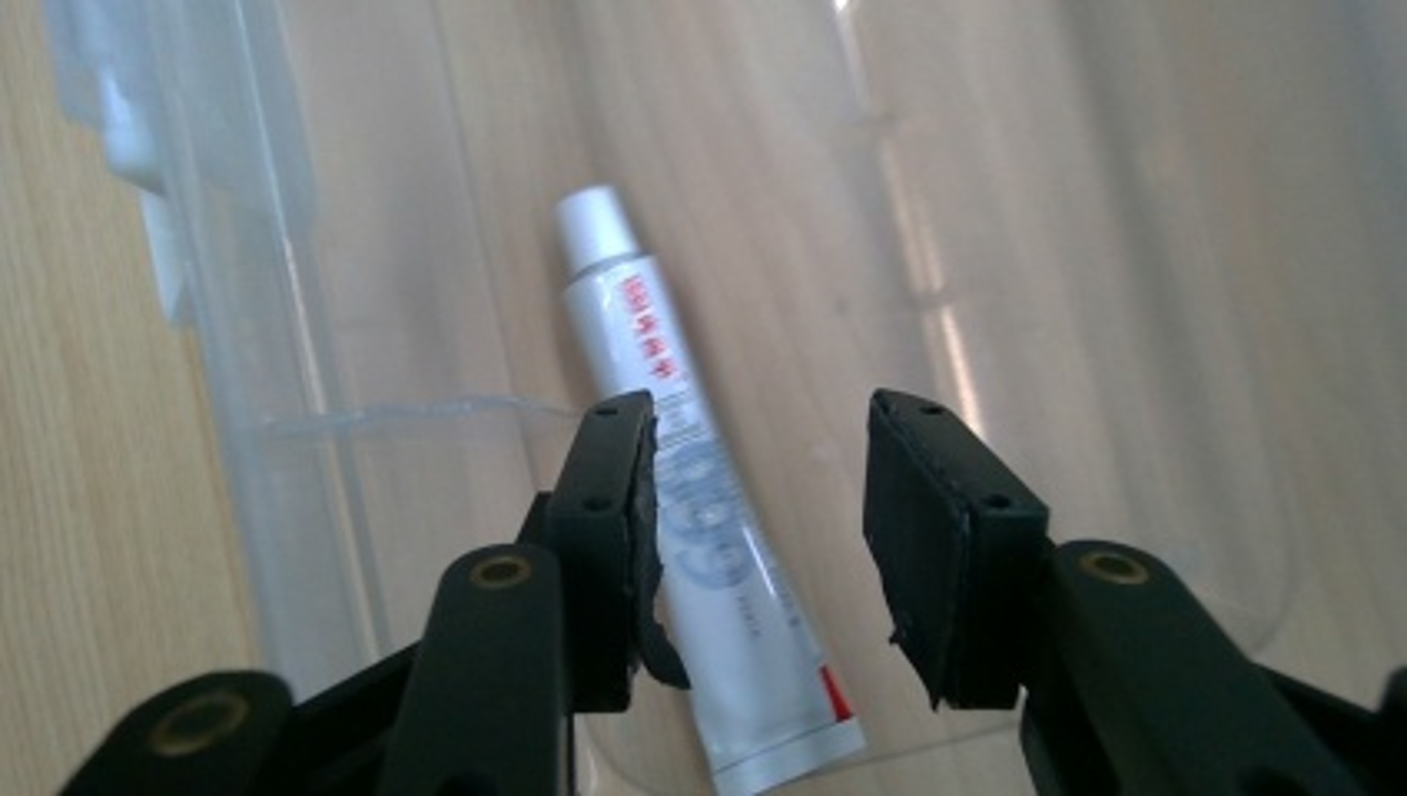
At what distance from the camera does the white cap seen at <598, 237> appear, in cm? Roughly 15.1 centimetres.
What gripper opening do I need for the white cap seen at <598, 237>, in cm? Maybe 1.3 centimetres.
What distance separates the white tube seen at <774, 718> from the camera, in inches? Maybe 6.2 inches.
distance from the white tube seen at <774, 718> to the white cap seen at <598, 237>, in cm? About 11.0 centimetres.
